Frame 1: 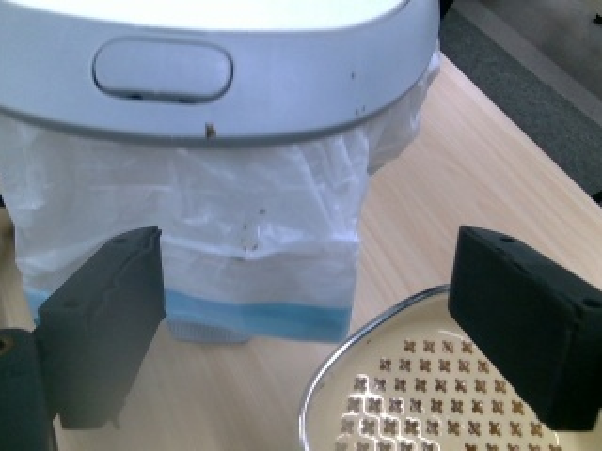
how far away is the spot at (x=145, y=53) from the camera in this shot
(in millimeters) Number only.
120

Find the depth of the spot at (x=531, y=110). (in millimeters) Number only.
1484

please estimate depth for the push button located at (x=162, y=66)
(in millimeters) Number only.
119

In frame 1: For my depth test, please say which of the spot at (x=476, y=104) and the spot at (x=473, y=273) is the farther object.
spot at (x=476, y=104)

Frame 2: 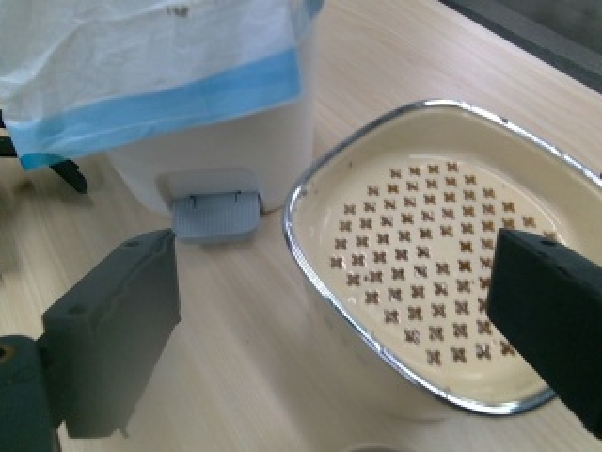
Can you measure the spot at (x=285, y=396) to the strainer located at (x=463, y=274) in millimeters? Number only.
145

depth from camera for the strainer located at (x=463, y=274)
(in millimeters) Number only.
203

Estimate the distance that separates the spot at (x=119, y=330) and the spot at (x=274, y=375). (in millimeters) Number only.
226

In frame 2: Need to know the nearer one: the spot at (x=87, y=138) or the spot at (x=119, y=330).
spot at (x=119, y=330)

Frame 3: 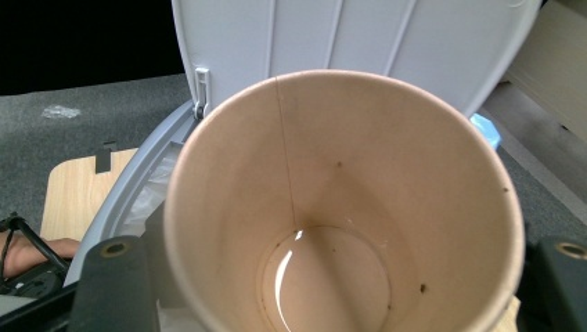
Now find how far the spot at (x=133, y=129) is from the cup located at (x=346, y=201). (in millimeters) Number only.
1444

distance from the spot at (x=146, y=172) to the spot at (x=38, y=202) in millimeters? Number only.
1290

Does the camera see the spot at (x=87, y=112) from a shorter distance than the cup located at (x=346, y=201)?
no

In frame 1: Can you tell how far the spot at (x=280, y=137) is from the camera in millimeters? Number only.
121

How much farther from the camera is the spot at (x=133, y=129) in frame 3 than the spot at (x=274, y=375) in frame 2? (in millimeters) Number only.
1090

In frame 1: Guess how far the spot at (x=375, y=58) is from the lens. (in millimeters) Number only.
134

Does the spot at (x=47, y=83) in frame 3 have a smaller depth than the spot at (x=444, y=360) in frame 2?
no

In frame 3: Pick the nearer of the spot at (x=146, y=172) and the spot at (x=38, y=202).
spot at (x=146, y=172)

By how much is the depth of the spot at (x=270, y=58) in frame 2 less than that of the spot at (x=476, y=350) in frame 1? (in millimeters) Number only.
83

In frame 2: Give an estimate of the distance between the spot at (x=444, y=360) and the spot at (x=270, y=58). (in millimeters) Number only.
148

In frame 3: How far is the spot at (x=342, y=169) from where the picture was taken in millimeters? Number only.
136

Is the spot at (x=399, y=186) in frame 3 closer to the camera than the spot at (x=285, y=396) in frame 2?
yes

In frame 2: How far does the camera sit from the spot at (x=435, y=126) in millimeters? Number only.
236

